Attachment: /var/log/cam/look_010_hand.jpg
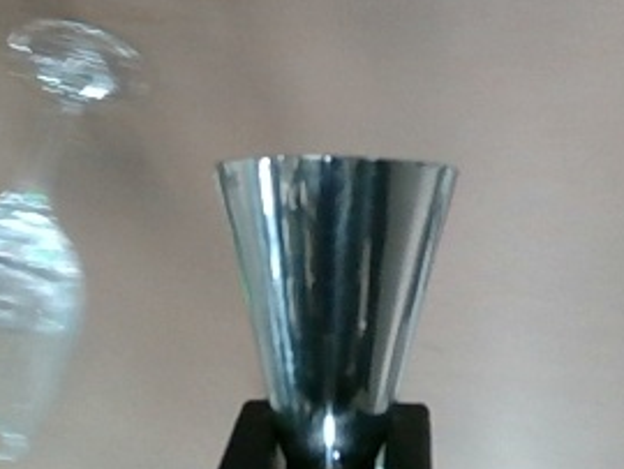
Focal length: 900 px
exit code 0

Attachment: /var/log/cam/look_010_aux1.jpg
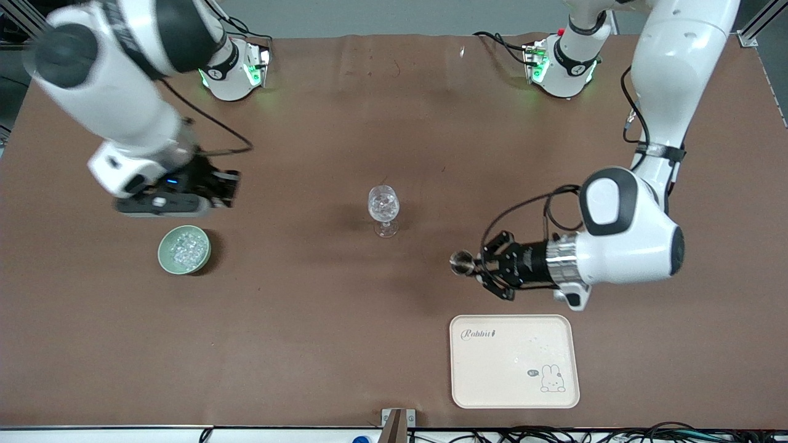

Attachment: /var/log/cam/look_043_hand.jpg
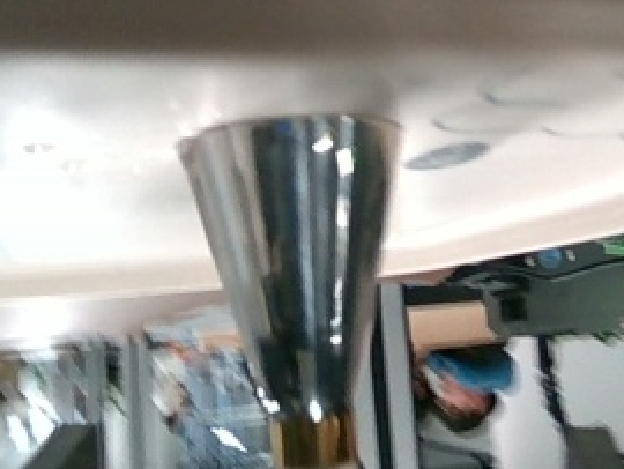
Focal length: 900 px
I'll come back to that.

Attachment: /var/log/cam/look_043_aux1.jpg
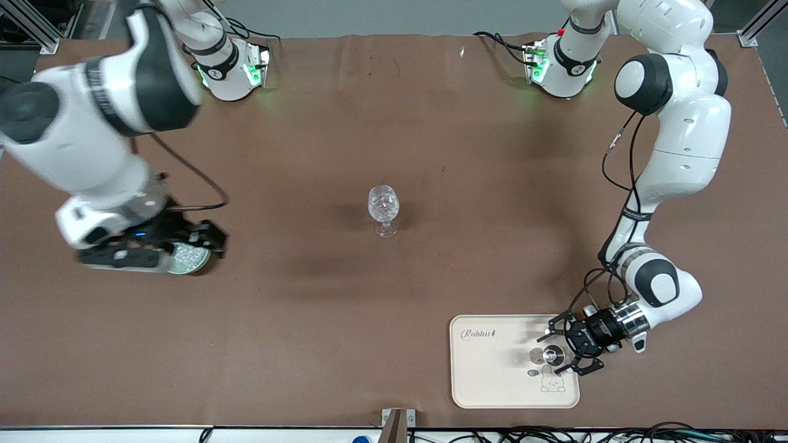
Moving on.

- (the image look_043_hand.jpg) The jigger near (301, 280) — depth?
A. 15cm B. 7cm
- A
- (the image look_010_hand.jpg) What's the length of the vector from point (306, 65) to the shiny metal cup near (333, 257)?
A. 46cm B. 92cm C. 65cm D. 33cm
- D
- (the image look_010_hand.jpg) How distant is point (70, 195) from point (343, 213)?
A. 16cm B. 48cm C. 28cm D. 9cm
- B
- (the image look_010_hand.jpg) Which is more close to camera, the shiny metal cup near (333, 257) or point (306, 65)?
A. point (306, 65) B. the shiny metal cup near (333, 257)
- B
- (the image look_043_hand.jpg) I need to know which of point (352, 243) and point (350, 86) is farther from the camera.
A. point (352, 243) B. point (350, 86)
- A
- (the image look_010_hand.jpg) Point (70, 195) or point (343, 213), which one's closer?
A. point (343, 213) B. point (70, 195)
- A
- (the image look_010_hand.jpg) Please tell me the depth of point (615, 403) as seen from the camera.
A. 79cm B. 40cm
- A
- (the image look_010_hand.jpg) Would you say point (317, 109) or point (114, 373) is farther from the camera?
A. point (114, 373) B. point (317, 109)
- A
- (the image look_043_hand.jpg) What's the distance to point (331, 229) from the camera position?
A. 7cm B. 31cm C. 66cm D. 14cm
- D
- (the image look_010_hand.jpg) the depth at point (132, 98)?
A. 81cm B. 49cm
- B
